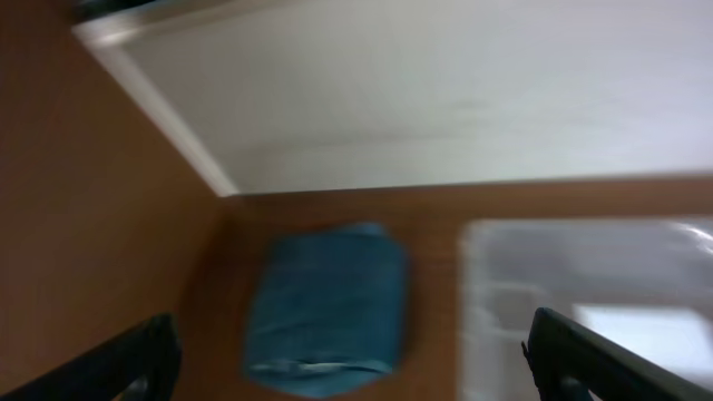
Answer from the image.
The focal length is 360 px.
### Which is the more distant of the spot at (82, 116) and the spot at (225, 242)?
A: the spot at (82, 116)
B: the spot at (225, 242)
B: the spot at (225, 242)

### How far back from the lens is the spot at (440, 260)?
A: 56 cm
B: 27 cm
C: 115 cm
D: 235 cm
A: 56 cm

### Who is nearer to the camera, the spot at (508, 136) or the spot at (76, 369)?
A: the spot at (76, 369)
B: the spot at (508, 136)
A: the spot at (76, 369)

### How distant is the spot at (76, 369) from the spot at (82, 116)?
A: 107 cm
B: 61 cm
B: 61 cm

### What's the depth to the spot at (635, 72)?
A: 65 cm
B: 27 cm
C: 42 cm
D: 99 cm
C: 42 cm

